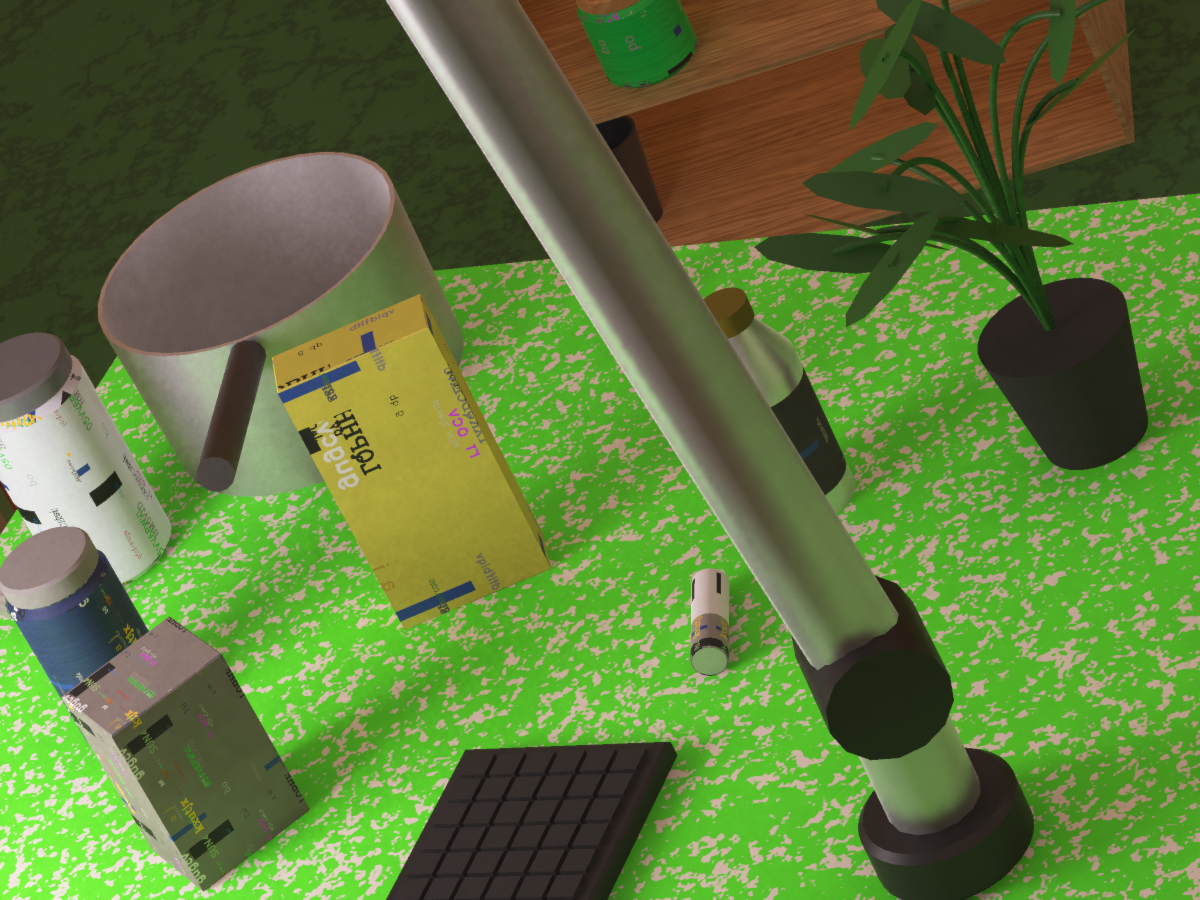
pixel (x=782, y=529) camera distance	224 centimeters
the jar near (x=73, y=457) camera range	282 centimeters
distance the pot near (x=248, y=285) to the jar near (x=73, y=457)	24 centimeters
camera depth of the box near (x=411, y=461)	267 centimeters
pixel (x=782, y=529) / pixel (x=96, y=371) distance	231 centimeters
